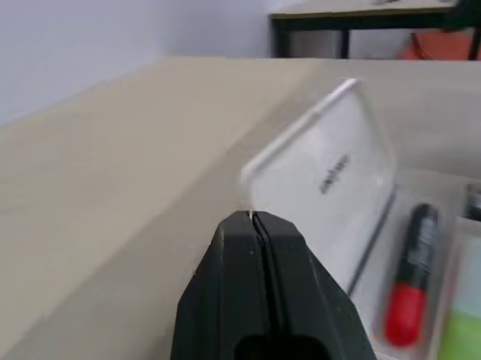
- Which half of a non-mirrored copy of this photo contains the lid, right or left?
A) left
B) right
- B) right
- Looking at this photo directly, which side of the picture is the lid on, left or right?
A) right
B) left
- A) right
